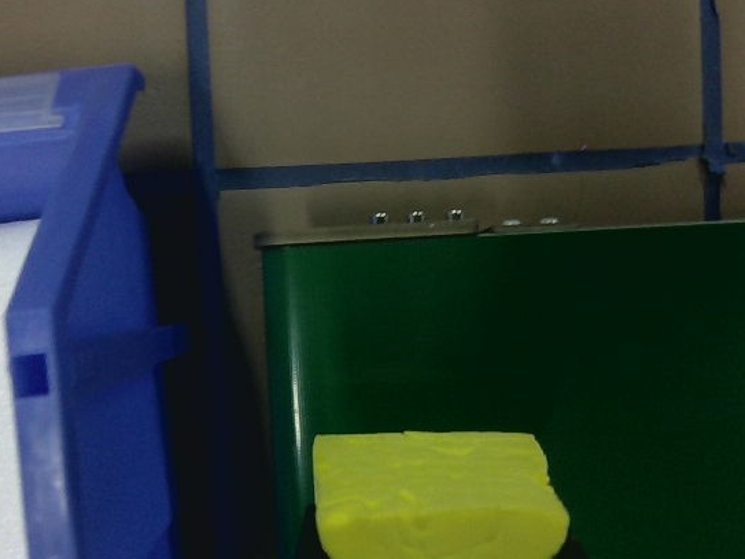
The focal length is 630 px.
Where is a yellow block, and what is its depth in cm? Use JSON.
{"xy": [432, 532], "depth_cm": 13.0}
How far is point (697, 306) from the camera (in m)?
0.220
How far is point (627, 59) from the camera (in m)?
0.274
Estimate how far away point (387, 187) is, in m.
0.271
